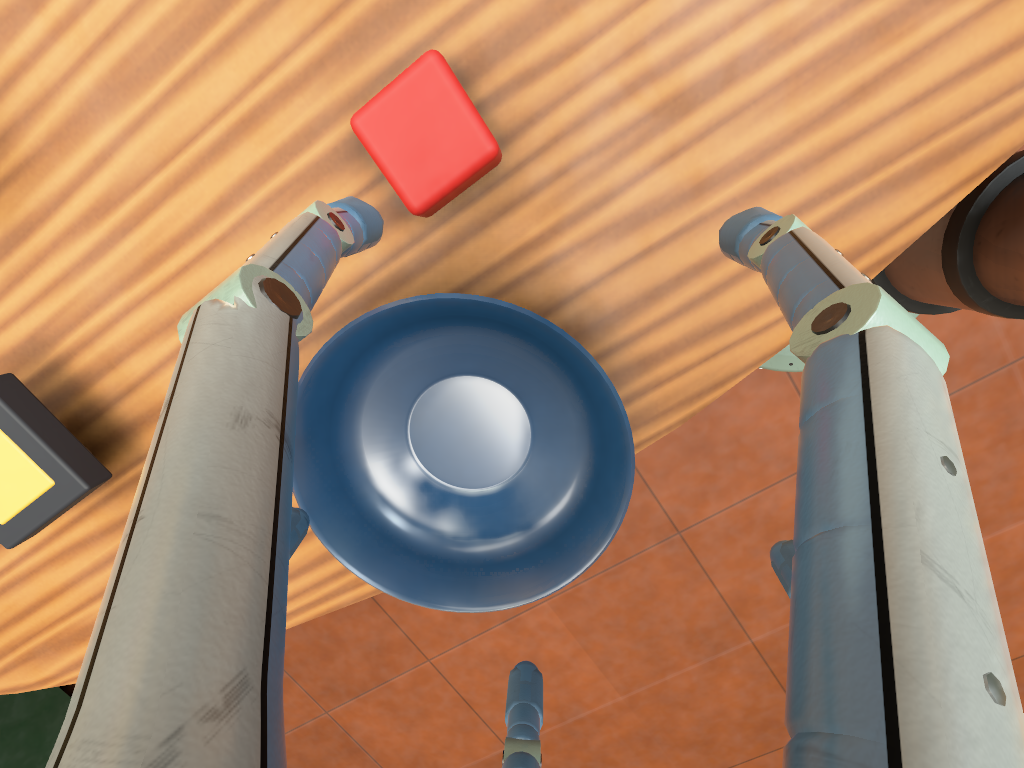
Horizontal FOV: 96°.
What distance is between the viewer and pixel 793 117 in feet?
0.696

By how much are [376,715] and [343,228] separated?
1.708m

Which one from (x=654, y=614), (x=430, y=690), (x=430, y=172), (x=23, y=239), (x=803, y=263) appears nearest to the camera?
(x=803, y=263)

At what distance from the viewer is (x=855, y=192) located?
22.0 centimetres

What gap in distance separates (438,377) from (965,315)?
123.7cm

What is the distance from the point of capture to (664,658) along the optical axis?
1285 mm

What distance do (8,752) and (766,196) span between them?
207.2 cm

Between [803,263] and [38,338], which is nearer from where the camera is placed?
[803,263]

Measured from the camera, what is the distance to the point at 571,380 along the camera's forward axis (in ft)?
0.766

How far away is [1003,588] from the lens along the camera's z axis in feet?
3.808

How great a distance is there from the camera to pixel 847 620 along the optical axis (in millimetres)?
39

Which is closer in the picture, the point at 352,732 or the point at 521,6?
the point at 521,6

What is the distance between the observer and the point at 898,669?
35mm

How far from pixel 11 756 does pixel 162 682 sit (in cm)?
201.8

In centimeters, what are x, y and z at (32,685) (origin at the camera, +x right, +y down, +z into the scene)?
(-36.5, 23.0, 35.3)

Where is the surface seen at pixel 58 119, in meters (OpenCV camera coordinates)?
(-0.225, -0.131, 0.230)

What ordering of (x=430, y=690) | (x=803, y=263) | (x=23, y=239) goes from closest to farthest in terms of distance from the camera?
1. (x=803, y=263)
2. (x=23, y=239)
3. (x=430, y=690)

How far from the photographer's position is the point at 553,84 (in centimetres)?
21.4

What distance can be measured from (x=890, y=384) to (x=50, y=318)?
0.370m

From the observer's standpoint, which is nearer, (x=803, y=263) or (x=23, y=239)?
(x=803, y=263)

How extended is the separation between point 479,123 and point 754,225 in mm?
129

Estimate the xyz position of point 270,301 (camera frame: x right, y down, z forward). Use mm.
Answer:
(-36, -12, 69)

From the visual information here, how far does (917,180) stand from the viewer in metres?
0.217
